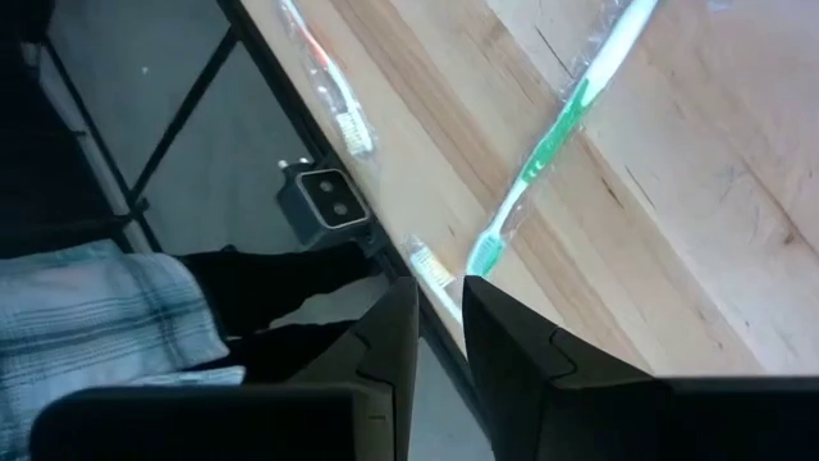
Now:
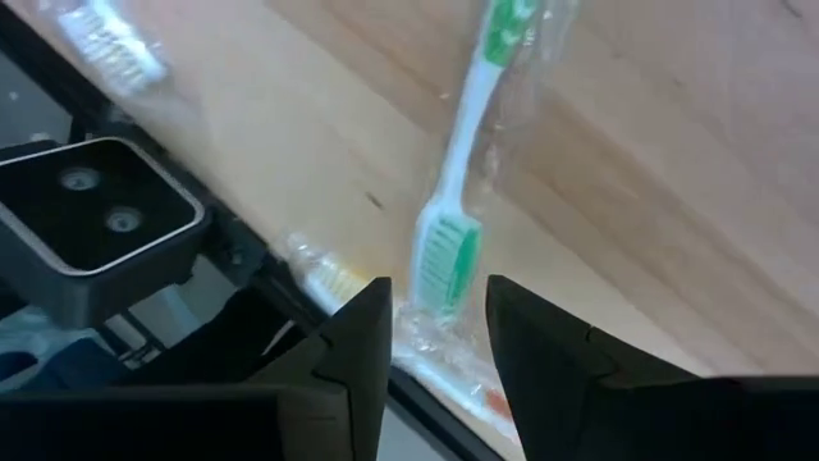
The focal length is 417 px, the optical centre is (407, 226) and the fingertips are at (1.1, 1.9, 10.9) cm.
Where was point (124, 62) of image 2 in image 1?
[358, 141]
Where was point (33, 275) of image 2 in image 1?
[307, 222]
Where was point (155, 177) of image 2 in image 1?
[350, 192]
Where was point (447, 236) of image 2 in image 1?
[490, 245]
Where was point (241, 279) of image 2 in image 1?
[368, 251]
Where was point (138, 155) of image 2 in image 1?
[345, 180]
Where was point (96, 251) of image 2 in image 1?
[331, 219]
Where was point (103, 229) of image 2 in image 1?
[333, 211]
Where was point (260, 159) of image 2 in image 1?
[403, 198]
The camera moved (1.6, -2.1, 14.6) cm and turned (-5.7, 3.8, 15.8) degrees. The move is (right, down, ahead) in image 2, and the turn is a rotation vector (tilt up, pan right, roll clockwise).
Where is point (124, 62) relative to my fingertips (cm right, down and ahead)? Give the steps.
Match in image 1: (358, 141)
Lens distortion: small
With the camera's turn undone = (358, 141) rotated by (5.7, -3.8, -15.8) degrees = (300, 117)
Shift in x = 300 − 124 = 176 px
Pixels from centre = 300 − 407 = -107 px
Depth = (focal length × move right − pixels from centre × move ahead) / shift = (417 × 1.6 − (-107) × 14.6) / 176 = (667.2 − (-1562.2)) / 176 = 2229.4 / 176 = 12.7 cm
Right of the camera = (x − centre x) × depth / focal length = (124 − 407) × 12.7 / 417 = -8.6 cm
Down from the camera = (y − centre y) × depth / focal length = (62 − 226) × 12.7 / 417 = -5.0 cm
Offset = (right, down, depth) − fingertips = (-8.6, -5.0, 12.7) − (1.1, 1.9, 10.9) = (-9.7, -6.9, 1.8) cm
Between the fingers? no
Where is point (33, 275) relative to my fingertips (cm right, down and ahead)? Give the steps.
Match in image 1: (307, 222)
Lens distortion: small
With the camera's turn undone = (307, 222) rotated by (5.7, -3.8, -15.8) degrees = (274, 212)
Shift in x = 274 − 33 = 241 px
Pixels from centre = 274 − 407 = -133 px
Depth = (focal length × move right − pixels from centre × move ahead) / shift = (417 × 1.6 − (-133) × 14.6) / 241 = (667.2 − (-1941.8)) / 241 = 2609 / 241 = 10.8 cm
Right of the camera = (x − centre x) × depth / focal length = (33 − 407) × 10.8 / 417 = -9.7 cm
Down from the camera = (y − centre y) × depth / focal length = (275 − 226) × 10.8 / 417 = 1.3 cm
Offset = (right, down, depth) − fingertips = (-9.7, 1.3, 10.8) − (1.1, 1.9, 10.9) = (-10.8, -0.6, -0.1) cm
Between the fingers? no
